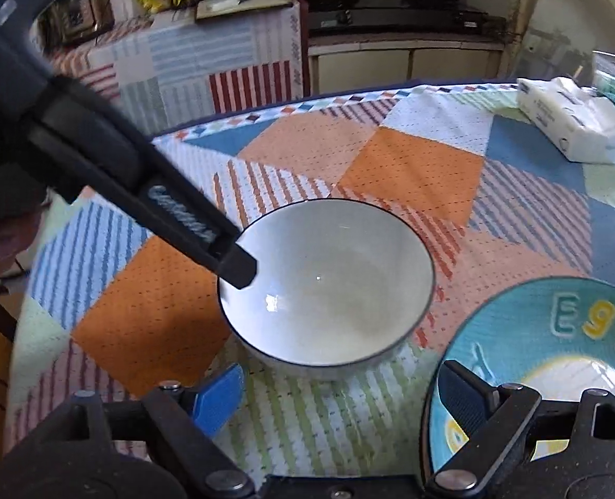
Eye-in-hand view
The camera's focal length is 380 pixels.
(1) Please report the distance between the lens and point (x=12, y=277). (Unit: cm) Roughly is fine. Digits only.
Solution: 132
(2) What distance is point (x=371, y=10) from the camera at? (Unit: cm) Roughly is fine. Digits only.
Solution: 109
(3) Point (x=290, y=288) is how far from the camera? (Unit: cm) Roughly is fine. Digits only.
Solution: 24
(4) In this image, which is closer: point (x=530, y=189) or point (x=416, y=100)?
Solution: point (x=530, y=189)
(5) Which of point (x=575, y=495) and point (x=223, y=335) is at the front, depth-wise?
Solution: point (x=575, y=495)
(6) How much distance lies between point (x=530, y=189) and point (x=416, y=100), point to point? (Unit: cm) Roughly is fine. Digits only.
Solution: 21
